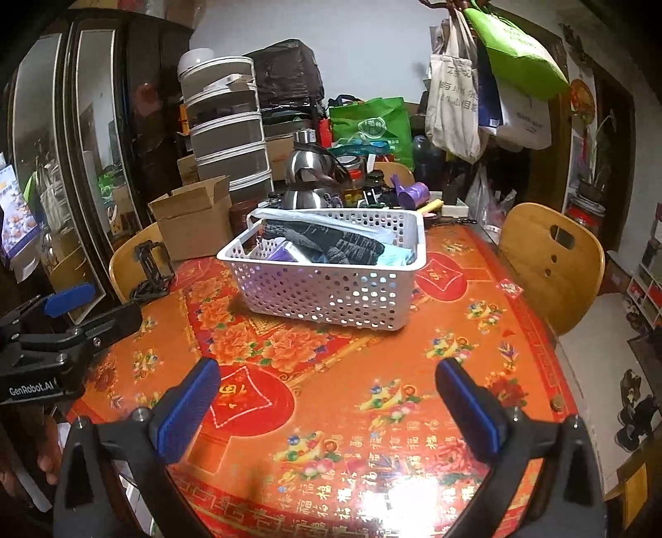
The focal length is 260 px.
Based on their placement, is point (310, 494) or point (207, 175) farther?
point (207, 175)

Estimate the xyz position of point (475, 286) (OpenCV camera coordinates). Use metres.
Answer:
(0.286, 0.003, 0.432)

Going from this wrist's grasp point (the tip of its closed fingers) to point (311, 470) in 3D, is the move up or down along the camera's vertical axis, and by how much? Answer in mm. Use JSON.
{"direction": "down", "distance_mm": 161}

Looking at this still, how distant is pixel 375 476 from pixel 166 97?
165.4 cm

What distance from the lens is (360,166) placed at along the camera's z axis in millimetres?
695

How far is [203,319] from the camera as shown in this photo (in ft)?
1.460

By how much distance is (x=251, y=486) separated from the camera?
7.90 inches

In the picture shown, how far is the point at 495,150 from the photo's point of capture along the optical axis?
729mm

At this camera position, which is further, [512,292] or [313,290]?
[512,292]

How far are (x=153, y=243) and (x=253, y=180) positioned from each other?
35.5cm

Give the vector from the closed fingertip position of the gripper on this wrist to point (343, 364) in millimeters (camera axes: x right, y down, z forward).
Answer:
(20, 73, 204)

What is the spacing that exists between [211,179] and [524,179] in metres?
1.159

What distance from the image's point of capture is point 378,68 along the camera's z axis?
1.054m

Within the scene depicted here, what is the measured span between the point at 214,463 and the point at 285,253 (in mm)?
291

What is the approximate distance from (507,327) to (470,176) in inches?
29.38

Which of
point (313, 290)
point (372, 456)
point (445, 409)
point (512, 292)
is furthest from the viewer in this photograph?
point (512, 292)

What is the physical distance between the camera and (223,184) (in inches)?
23.90

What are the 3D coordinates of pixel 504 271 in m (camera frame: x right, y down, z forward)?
(0.388, -0.028, 0.457)

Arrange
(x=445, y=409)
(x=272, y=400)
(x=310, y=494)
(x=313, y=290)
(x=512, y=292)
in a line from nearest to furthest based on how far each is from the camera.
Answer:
(x=310, y=494)
(x=445, y=409)
(x=272, y=400)
(x=313, y=290)
(x=512, y=292)

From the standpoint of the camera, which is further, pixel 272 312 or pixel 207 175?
pixel 207 175

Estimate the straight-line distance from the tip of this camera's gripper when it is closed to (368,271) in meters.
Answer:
0.181

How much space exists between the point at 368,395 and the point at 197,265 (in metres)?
0.567

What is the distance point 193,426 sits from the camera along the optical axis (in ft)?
0.249

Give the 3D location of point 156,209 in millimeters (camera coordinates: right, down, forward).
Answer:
(-481, -210, 573)

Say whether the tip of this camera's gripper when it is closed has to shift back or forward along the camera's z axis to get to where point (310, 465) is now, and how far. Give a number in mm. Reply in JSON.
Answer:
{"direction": "forward", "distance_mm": 92}

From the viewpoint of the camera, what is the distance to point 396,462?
0.700 ft

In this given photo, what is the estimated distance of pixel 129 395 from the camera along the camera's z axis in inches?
11.66
